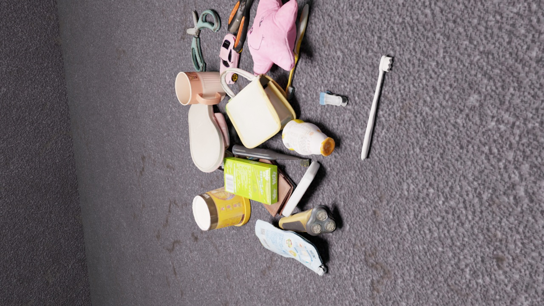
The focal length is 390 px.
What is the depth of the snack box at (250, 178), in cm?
89.9
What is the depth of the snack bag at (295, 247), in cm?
85.5
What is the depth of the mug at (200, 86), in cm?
99.1
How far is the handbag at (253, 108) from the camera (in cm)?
84.0
